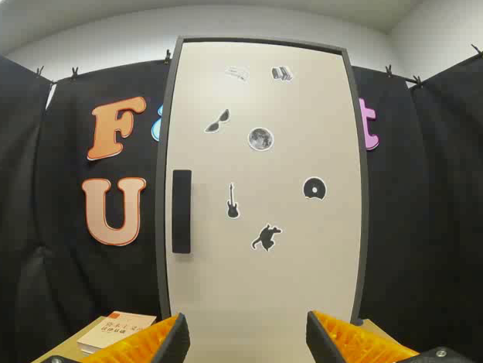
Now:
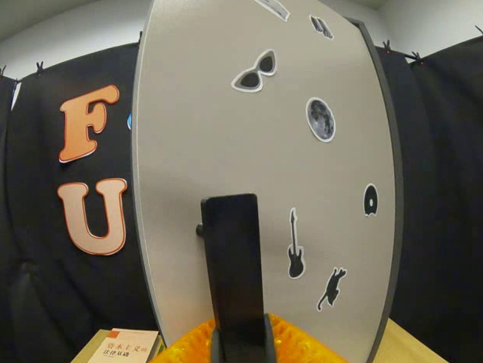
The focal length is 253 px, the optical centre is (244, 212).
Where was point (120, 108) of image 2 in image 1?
[145, 117]
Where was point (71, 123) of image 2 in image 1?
[101, 126]
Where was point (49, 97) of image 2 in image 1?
[82, 101]
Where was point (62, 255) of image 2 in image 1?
[77, 243]
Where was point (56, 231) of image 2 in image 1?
[75, 220]
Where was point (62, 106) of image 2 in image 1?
[94, 110]
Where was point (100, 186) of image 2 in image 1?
[121, 184]
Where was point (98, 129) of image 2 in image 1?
[125, 134]
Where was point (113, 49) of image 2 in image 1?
[144, 63]
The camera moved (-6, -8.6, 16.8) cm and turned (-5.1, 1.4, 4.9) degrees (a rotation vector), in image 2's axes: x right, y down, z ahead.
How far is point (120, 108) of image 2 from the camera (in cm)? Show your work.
Same point in image 1: (145, 117)
Lens distortion: too large to triangulate
Estimated depth ~ 70.3 cm
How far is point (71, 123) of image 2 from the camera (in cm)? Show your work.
Same point in image 1: (101, 126)
Lens distortion: too large to triangulate
Estimated depth ~ 70.6 cm
